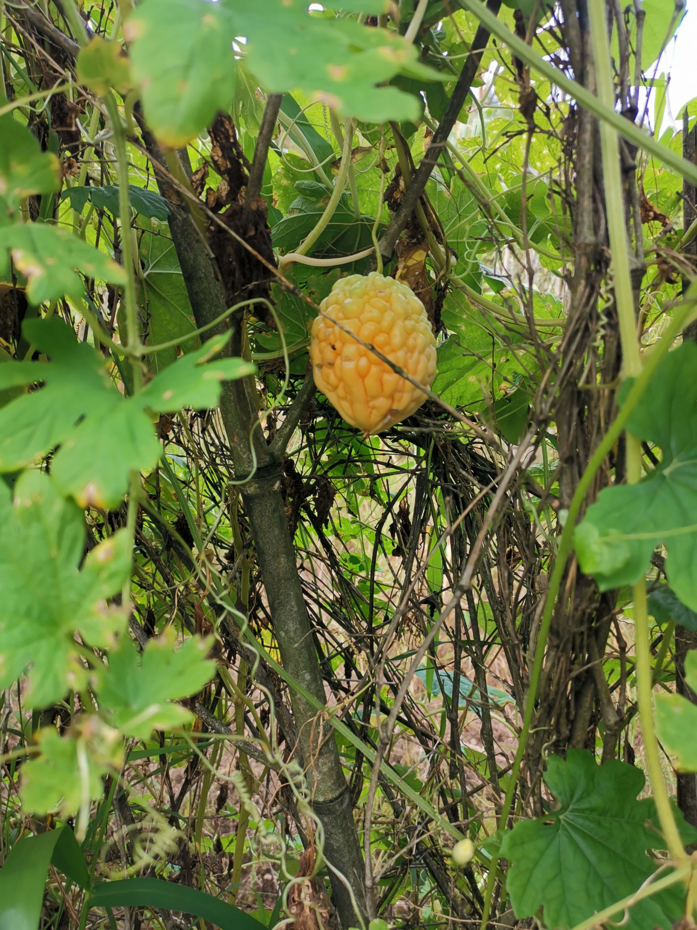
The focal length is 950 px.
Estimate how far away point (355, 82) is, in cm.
38.1
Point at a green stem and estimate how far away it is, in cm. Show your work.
Position in the image: (130, 302)
Edges: (111, 94), (126, 607)
Size in the image = √((126 − 111)² + (607 − 94)²) = 513 px
Actual size ≈ 24.2 cm
Distance from the camera = focal length × actual size ÷ size in the image = 950 × 24.2 ÷ 513 = 44.8 cm
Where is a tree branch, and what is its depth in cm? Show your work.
Position in the image: (262, 147)
Edges: (248, 206), (275, 94)
Size in the image = √((275 − 248)² + (206 − 94)²) = 115 px
Actual size ≈ 6.4 cm
Distance from the camera = focal length × actual size ÷ size in the image = 950 × 6.4 ÷ 115 = 52.9 cm
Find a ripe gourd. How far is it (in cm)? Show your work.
Position in the image: (359, 365)
Edges: (367, 275), (376, 432)
Size in the image = √((376 − 367)² + (432 − 275)²) = 157 px
Actual size ≈ 9.6 cm
Distance from the camera = focal length × actual size ÷ size in the image = 950 × 9.6 ÷ 157 = 58.1 cm
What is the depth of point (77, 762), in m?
0.384
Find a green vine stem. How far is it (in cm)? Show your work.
Position in the image: (332, 198)
Edges: (306, 254), (352, 127)
Size in the image = √((352 − 306)² + (254 − 127)²) = 135 px
Actual size ≈ 8.9 cm
Distance from the camera = focal length × actual size ÷ size in the image = 950 × 8.9 ÷ 135 = 62.6 cm
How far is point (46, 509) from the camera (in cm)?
41.6
